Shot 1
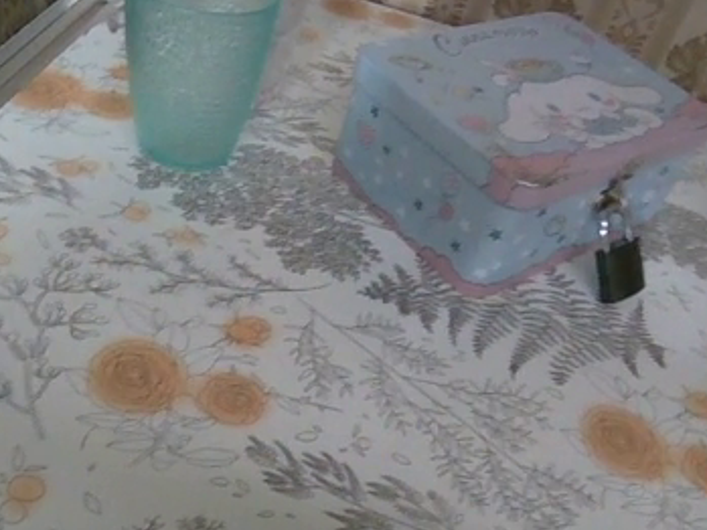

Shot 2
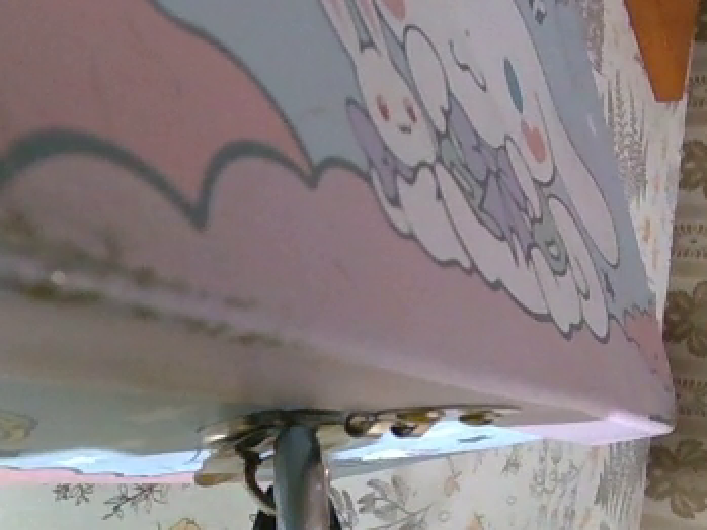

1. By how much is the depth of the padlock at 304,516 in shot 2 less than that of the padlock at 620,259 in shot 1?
35.5 cm
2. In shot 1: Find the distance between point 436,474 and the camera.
32.0 cm
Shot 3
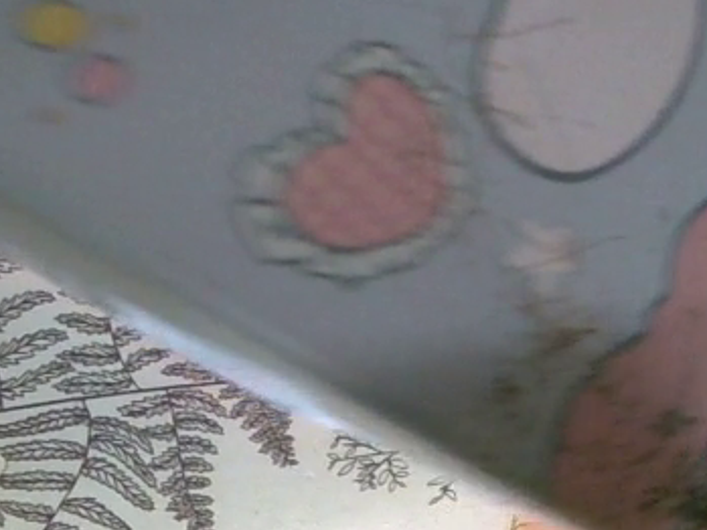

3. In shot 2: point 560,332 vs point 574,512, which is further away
point 574,512
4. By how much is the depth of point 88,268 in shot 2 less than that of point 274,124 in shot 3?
2.8 cm
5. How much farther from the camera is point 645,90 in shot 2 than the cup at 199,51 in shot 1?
21.1 cm
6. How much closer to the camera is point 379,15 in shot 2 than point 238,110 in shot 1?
33.6 cm
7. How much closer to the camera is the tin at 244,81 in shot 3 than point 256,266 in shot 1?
32.0 cm
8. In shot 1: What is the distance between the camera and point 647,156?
41.2 cm
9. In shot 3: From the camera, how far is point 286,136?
6.7 cm
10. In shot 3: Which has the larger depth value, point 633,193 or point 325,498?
point 325,498
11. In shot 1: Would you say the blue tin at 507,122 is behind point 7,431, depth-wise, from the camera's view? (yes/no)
yes
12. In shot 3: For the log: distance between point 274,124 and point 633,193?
3.7 cm
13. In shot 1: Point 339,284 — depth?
39.0 cm
